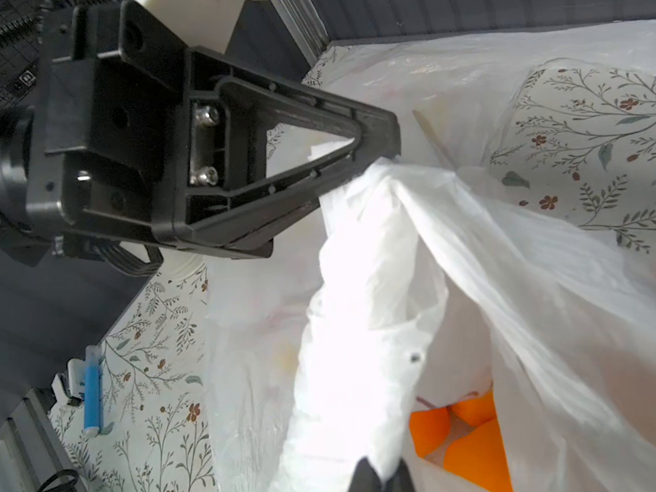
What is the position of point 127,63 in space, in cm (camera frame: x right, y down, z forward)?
(-5.8, -5.0, 13.3)

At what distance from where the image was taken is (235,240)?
0.156m

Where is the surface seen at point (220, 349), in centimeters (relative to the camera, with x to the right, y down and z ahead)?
(-11.9, 11.1, 49.9)

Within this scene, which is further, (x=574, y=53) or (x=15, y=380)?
(x=15, y=380)

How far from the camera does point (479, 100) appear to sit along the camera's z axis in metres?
0.484

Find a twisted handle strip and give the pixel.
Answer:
(357,331)

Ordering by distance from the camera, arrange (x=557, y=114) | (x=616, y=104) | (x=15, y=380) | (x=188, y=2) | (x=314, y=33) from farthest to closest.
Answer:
(x=314, y=33)
(x=15, y=380)
(x=557, y=114)
(x=616, y=104)
(x=188, y=2)

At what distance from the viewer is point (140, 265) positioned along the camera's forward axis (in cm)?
17.6

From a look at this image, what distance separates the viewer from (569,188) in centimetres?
36.9

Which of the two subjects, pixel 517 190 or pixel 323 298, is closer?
pixel 323 298

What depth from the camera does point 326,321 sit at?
0.126m

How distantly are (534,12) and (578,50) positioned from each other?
0.134m

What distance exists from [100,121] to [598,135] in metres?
0.426

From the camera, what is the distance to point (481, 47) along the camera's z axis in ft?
1.682

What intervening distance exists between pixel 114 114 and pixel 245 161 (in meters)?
0.041

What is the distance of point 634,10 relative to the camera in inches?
17.45

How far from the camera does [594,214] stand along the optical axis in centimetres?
34.3

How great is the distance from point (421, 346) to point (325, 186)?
0.065 metres
